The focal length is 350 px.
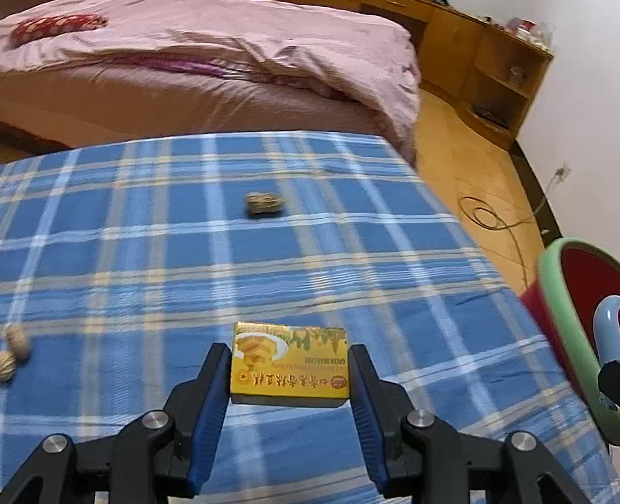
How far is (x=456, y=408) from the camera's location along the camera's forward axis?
193 mm

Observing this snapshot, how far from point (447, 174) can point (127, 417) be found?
1760mm

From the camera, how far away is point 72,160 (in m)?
0.299

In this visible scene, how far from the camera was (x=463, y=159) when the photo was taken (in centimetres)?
184.2

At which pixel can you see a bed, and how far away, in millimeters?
(188, 46), 796 millimeters

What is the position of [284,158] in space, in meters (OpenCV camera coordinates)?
(-0.026, -0.097, 0.357)

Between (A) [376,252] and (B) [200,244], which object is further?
(A) [376,252]

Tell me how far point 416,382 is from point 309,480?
91 mm

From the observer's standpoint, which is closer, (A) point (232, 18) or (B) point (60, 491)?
(B) point (60, 491)

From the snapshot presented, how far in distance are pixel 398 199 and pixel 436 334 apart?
0.517 feet

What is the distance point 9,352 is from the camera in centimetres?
14.9

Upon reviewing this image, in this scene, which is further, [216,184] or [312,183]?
[312,183]

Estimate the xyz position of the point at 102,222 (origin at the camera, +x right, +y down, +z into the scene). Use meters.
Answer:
(-0.167, -0.025, 0.248)

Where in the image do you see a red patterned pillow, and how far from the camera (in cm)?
[60, 25], 91.9 cm

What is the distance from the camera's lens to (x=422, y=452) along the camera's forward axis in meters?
0.069

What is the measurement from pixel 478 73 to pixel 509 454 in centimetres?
284.3

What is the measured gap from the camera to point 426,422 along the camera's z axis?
74 mm

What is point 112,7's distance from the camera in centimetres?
136.7

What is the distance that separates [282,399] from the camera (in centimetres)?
10.6
